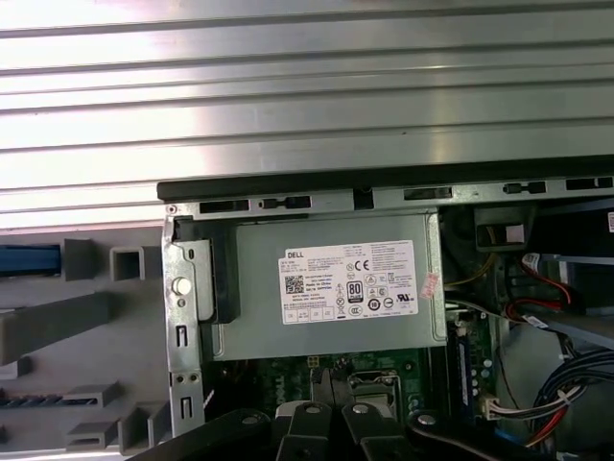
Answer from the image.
**Question:** How distant is the power supply @ x=336, y=289 from the spot at x=142, y=336 (m)? A rough figure will do. Just the number.
**Answer:** 0.24

**Question:** How far is the spot at x=534, y=92 located from the spot at x=565, y=367 (m)? A rough figure will do. Just the number.
**Answer:** 0.26

**Question:** Compute the depth of the power supply @ x=336, y=289 in camera coordinates. In m, please. A rough figure will do. Just the number.
**Answer:** 0.22

**Question:** Checking: how far is the spot at x=383, y=263 from the spot at x=72, y=152 (m)? A rough figure will do. Just the number.
**Answer:** 0.33

**Question:** Which is at a greater distance from the camera, the spot at x=286, y=198 or the spot at x=217, y=105?
**Answer:** spot at x=217, y=105

